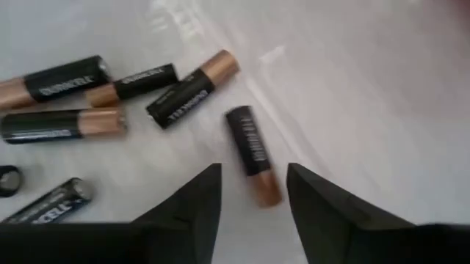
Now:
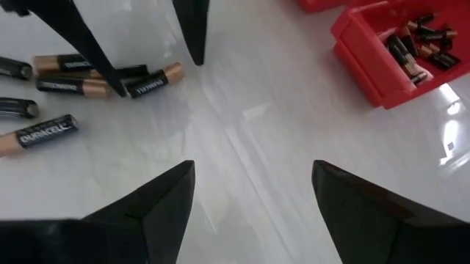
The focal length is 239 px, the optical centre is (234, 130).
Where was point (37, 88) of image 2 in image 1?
[8, 141]
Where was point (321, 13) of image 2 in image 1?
out of view
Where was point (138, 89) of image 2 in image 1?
[171, 115]
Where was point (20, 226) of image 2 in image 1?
on the gripper
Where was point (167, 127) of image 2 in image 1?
[227, 164]
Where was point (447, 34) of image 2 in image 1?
out of view
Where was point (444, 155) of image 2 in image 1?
out of view
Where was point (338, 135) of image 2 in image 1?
out of view
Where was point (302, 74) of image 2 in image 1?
[418, 30]
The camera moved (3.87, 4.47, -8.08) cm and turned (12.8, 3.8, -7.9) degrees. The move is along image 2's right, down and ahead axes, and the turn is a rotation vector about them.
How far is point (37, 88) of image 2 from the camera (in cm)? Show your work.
Match in image 1: (8, 141)
Lens distortion: small
With the camera's turn undone = (8, 141) rotated by (-12.8, -3.8, 7.9) degrees = (-33, 163)
Parallax in y = 163 − 88 = 75 px
Pixels from centre = 163 − 130 = 33 px
Depth = (focal length × move down − pixels from centre × move ahead) / parallax = (239 × 4.47 − 33 × (-8.08)) / 75 = (1068.33 − (-266.64)) / 75 = 1334.97 / 75 = 17.8 cm
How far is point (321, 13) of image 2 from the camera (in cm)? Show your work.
Match in image 1: out of view, so can't triangulate
Estimated depth ≈ 27.8 cm
